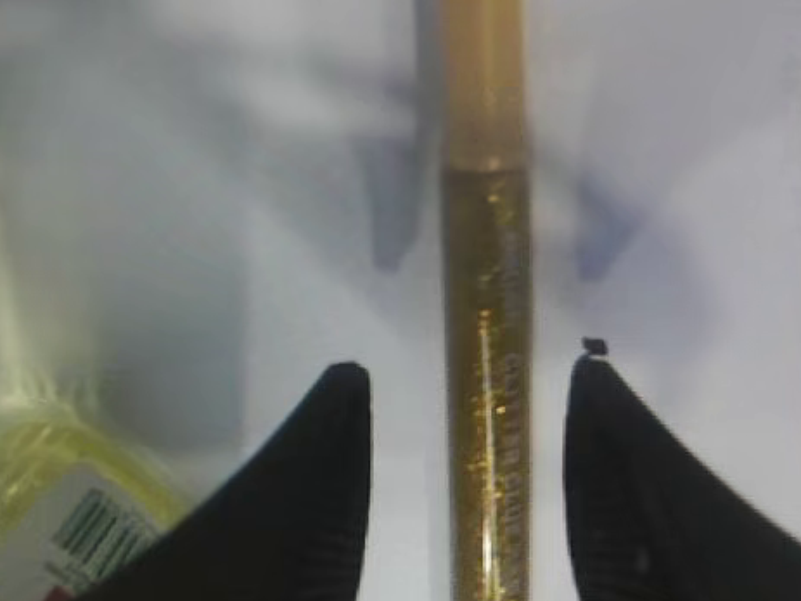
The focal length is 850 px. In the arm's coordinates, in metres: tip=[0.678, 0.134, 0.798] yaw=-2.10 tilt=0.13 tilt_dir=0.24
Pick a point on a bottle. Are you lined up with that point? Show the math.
Bottle: at (44, 506)
Where the gripper would land: (474, 372)
Gap right in the picture ≈ -0.067 m
Gap up in the picture ≈ -0.022 m
Picture right, in the arm's axes = (cos(yaw), sin(yaw)) = (cos(-2.10), sin(-2.10)) = (-0.505, -0.863)
Picture up, in the arm's axes = (-sin(yaw), cos(yaw)) = (0.863, -0.505)
Move = gap right * picture right + gap up * picture up = -0.067 * (-0.505, -0.863) + (-0.022) * (0.863, -0.505) = (0.015, 0.069) m
Target = tip + move = (0.678, 0.134) + (0.015, 0.069) = (0.693, 0.203) m
Distance to move = sqrt(0.015^2 + 0.069^2) = 0.071 m
Lined up (within 0.02 m)? 0.071 >= 0.02, so no
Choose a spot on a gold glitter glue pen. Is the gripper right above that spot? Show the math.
Gold glitter glue pen: at (487, 189)
Where the gripper would land: (474, 372)
Gap right in the picture ≈ 0.002 m
Gap up in the picture ≈ 0.029 m
Picture right, in the arm's axes = (cos(yaw), sin(yaw)) = (cos(-2.10), sin(-2.10)) = (-0.505, -0.863)
Picture up, in the arm's axes = (-sin(yaw), cos(yaw)) = (0.863, -0.505)
Move = gap right * picture right + gap up * picture up = 0.002 * (-0.505, -0.863) + 0.029 * (0.863, -0.505) = (0.024, -0.016) m
Target = tip + move = (0.678, 0.134) + (0.024, -0.016) = (0.702, 0.118) m
Distance to move = sqrt(0.024^2 + (-0.016)^2) = 0.029 m
Lined up (within 0.02 m)? 0.029 >= 0.02, so no
